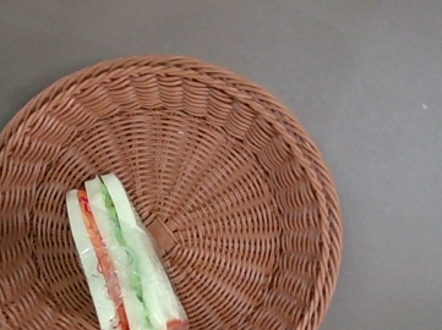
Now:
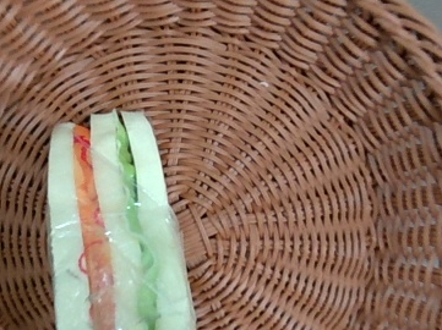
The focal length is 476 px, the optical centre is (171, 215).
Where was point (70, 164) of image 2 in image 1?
[80, 215]
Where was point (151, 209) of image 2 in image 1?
[128, 230]
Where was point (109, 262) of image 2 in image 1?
[112, 264]
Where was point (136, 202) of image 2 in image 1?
[119, 228]
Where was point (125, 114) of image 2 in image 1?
[103, 177]
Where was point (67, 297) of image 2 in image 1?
[95, 287]
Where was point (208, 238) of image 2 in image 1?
[173, 233]
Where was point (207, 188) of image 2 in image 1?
[165, 203]
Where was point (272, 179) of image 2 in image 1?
[201, 187]
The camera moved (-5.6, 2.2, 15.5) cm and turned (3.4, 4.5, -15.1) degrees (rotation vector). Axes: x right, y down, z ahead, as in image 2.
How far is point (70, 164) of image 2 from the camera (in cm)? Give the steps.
Same point in image 1: (80, 215)
Lens distortion: small
With the camera's turn undone = (80, 215) rotated by (-3.4, -4.5, 15.1) degrees = (40, 214)
Shift in y = 214 - 164 = 50 px
Pixels from centre = 214 - 215 = -1 px
Depth = (focal length * move down - pixels from centre * move ahead) / shift = (476 * 2.2 - (-1) * 15.5) / 50 = (1047.2 - (-15.5)) / 50 = 1062.7 / 50 = 21.3 cm
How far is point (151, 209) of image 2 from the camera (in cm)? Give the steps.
Same point in image 1: (128, 230)
Lens distortion: small
With the camera's turn undone = (128, 230) rotated by (-3.4, -4.5, 15.1) degrees = (84, 242)
Shift in x = 84 - 151 = -67 px
Pixels from centre = 84 - 171 = -87 px
Depth = (focal length * move right - pixels from centre * move ahead) / shift = (476 * (-5.6) - (-87) * 15.5) / (-67) = (-2665.6 - (-1348.5)) / (-67) = -1317.1 / (-67) = 19.7 cm
